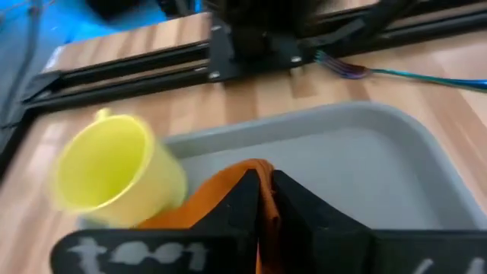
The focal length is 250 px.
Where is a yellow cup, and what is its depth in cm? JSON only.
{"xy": [114, 171], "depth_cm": 24.7}
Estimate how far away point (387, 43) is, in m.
0.322
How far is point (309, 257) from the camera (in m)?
0.061
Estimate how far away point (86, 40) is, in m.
0.508
